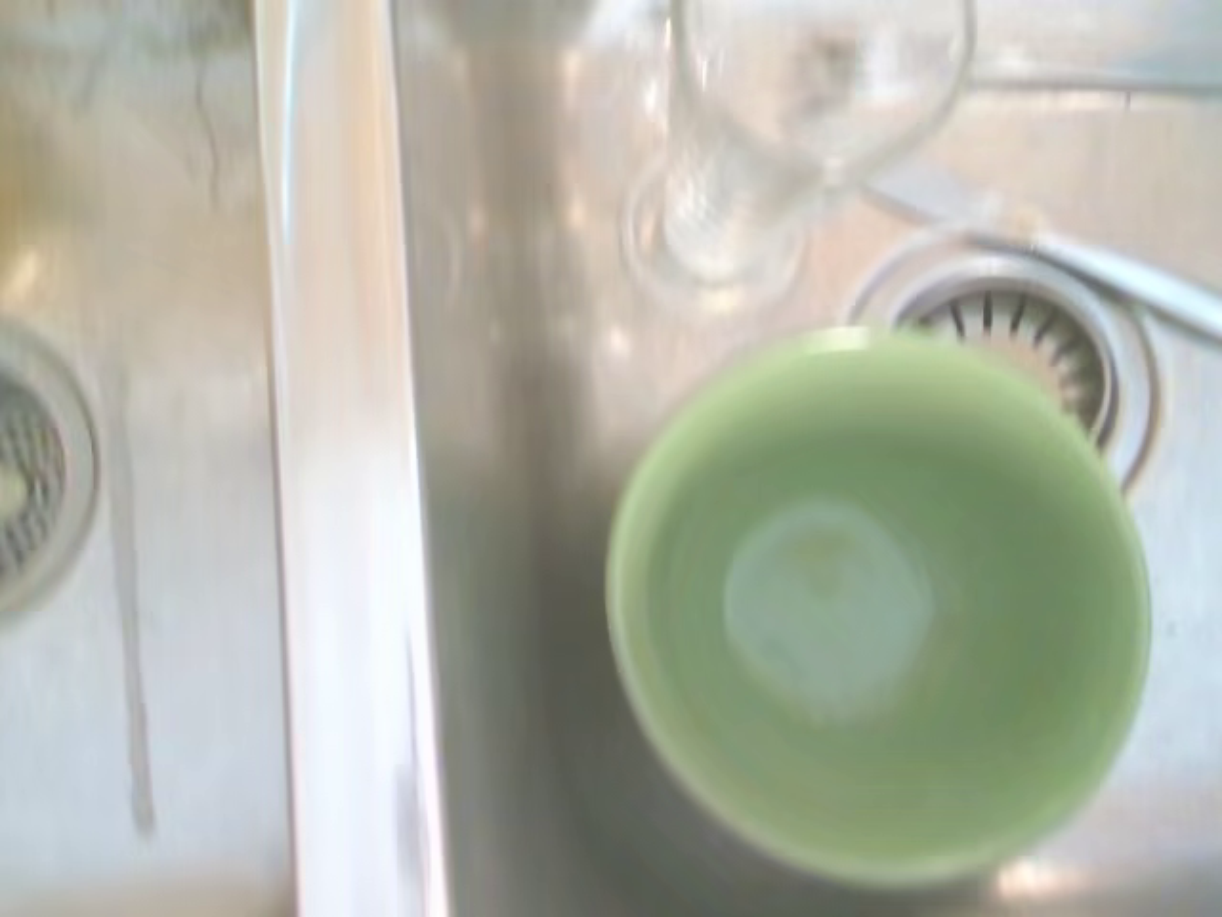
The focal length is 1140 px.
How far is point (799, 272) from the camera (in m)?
0.431
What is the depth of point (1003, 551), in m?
0.377
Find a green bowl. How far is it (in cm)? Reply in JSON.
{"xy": [879, 612], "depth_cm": 40.7}
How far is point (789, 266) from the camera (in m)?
0.431
